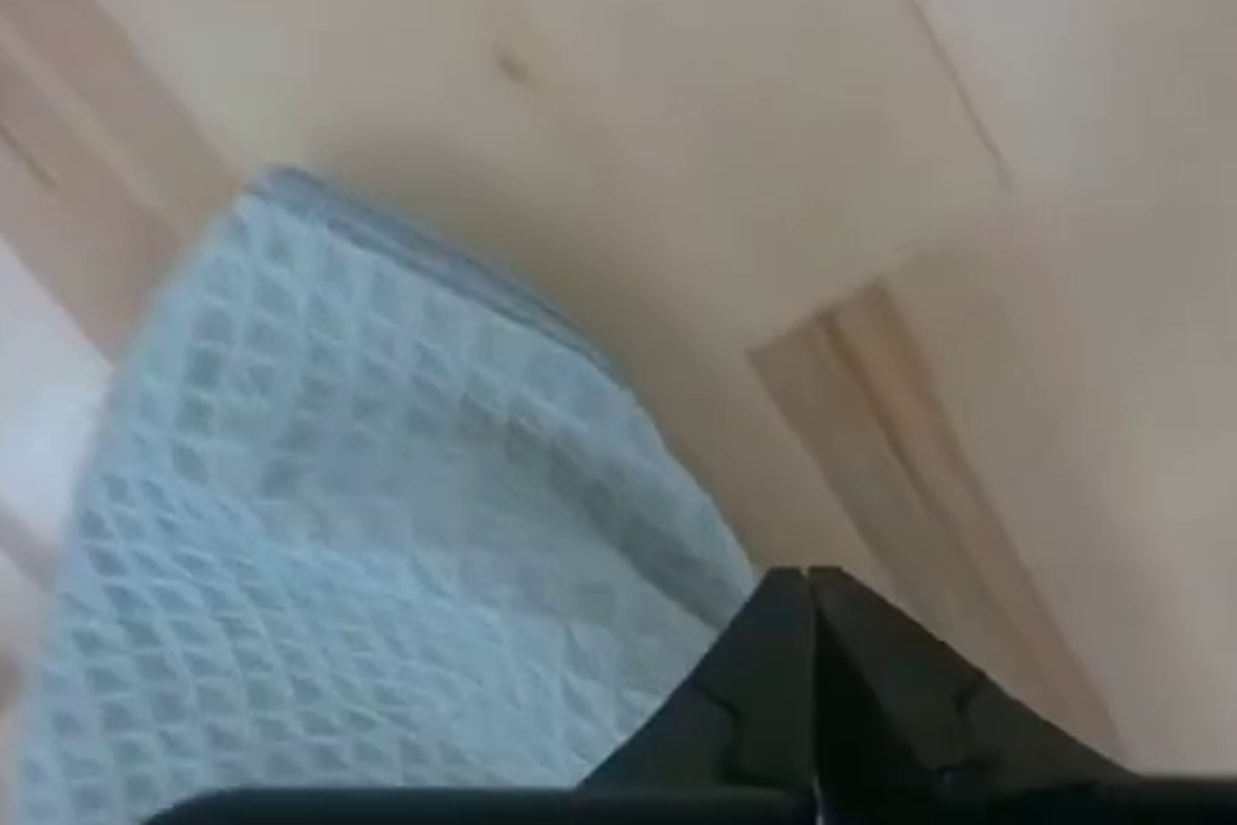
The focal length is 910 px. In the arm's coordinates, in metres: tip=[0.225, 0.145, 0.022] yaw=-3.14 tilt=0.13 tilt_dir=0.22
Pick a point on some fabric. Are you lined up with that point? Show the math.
Fabric: pixel (408, 575)
Where the gripper would land: (808, 485)
Error right in the picture ≈ -0.058 m
Error up in the picture ≈ -0.010 m
Picture right, in the arm's axes = (cos(yaw), sin(yaw)) = (cos(-3.14), sin(-3.14)) = (-1.000, -0.002)
Picture up, in the arm's axes = (-sin(yaw), cos(yaw)) = (0.002, -1.000)
Move = error right × picture right + error up × picture up = -0.058 × (-1.000, -0.002) + (-0.010) × (0.002, -1.000) = (0.058, 0.010) m
Goal = tip + move = (0.225, 0.145) + (0.058, 0.010) = (0.283, 0.155) m
Distance to move = √(0.058² + 0.010²) = 0.059 m
Lined up (within 0.02 m)? 0.059 ≥ 0.02, so no
